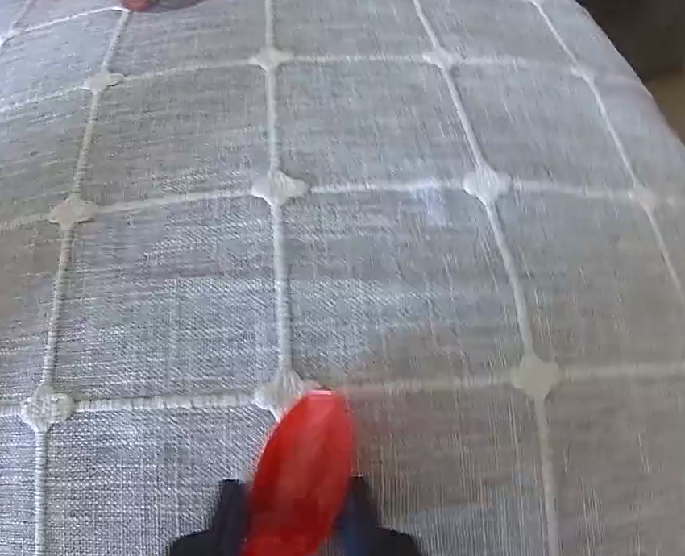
Distance, the spot at 386,413 to the spot at 201,294 in m?

0.063 metres.

Need depth of the spot at 386,413 from the camera. Give it in m.

0.128 metres.

What distance separates the spot at 52,550 from the camera in m?

0.103 metres.

Is the spot at 479,484 located more distant from the camera compared to the spot at 364,74?

No.

Need depth of the spot at 286,208 from the camera. Give it in m.

0.157 metres.

